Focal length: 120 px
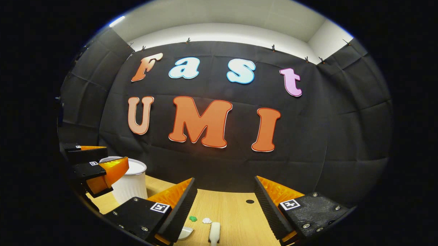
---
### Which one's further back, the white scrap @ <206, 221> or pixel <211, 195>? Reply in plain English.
Of the white scrap @ <206, 221> and pixel <211, 195>, the one sitting further away is pixel <211, 195>.

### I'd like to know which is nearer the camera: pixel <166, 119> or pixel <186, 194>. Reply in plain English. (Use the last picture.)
Comparing pixel <166, 119> with pixel <186, 194>, the nearer to the camera is pixel <186, 194>.

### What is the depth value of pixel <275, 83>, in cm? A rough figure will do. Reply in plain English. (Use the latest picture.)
Pixel <275, 83> appears at a camera distance of 74 cm.

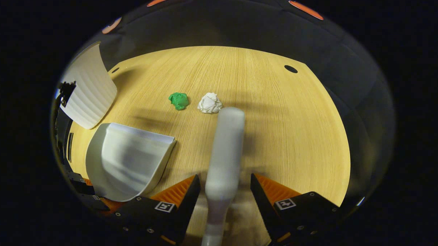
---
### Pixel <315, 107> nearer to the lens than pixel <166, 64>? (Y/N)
Y

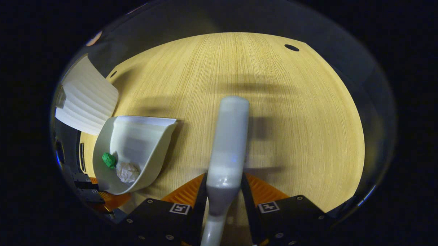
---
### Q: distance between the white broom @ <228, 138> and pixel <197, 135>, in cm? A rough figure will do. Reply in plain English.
The distance from the white broom @ <228, 138> to pixel <197, 135> is 7 cm.

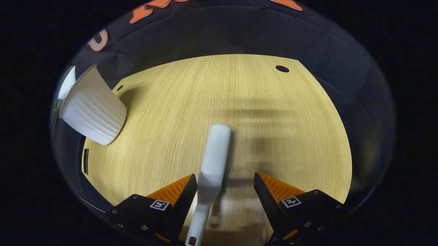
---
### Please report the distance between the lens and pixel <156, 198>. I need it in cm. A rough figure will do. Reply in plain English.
The range from the camera to pixel <156, 198> is 8 cm.

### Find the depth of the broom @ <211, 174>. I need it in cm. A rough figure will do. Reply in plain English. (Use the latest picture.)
The broom @ <211, 174> appears at a camera distance of 14 cm.

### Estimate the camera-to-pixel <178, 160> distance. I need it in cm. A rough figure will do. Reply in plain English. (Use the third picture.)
The estimated depth of pixel <178, 160> from the camera is 17 cm.

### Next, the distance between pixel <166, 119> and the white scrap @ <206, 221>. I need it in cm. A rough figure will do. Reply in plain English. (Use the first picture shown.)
The distance from pixel <166, 119> to the white scrap @ <206, 221> is 69 cm.

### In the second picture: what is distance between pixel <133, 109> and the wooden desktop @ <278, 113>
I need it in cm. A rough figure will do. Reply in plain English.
Pixel <133, 109> and the wooden desktop @ <278, 113> sit about 28 cm from each other.

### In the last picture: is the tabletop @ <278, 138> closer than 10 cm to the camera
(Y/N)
N

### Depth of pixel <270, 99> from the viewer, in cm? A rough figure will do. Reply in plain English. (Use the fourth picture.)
The camera sees pixel <270, 99> at a depth of 26 cm.

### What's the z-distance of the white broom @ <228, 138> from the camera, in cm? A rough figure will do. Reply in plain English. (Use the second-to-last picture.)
The camera sees the white broom @ <228, 138> at a depth of 12 cm.

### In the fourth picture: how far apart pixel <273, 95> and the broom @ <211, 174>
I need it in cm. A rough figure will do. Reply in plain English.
Measured point to point, pixel <273, 95> and the broom @ <211, 174> are 25 cm apart.

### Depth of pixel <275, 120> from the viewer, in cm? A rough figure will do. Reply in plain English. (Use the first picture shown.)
The estimated depth of pixel <275, 120> from the camera is 70 cm.

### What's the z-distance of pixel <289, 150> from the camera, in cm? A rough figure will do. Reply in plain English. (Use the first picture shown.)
The distance between the lens and pixel <289, 150> is 67 cm.

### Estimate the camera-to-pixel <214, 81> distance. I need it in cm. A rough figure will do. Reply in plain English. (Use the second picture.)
Along the camera's viewing axis, pixel <214, 81> is 23 cm out.

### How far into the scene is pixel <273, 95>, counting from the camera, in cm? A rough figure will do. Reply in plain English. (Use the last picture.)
The depth of pixel <273, 95> is 27 cm.

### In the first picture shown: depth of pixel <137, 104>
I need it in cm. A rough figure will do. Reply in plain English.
The camera sees pixel <137, 104> at a depth of 74 cm.

